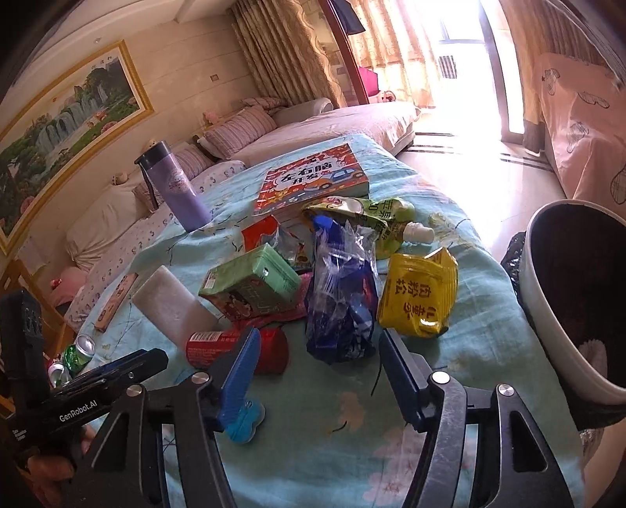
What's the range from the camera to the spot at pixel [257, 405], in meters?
About 0.143 m.
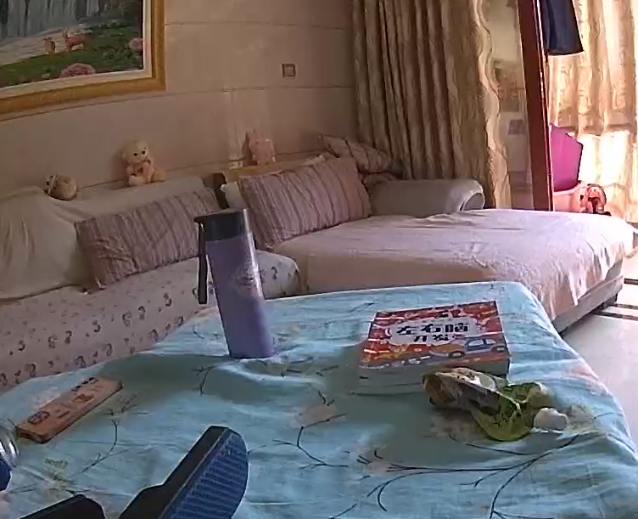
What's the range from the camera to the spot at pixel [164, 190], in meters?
About 2.466 m.
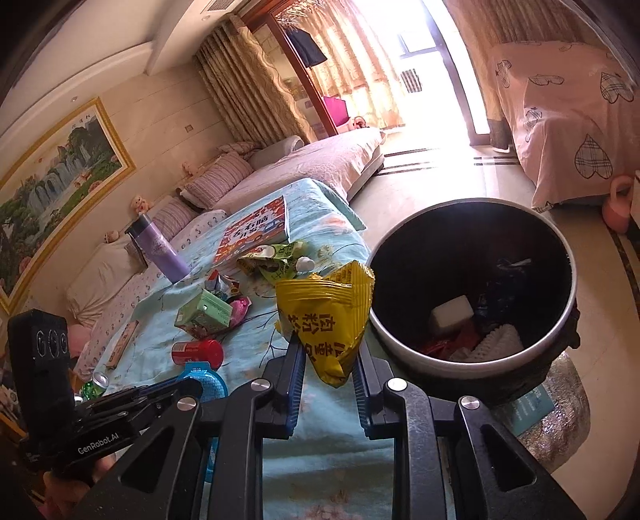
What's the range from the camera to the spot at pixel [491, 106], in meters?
About 1.120 m.
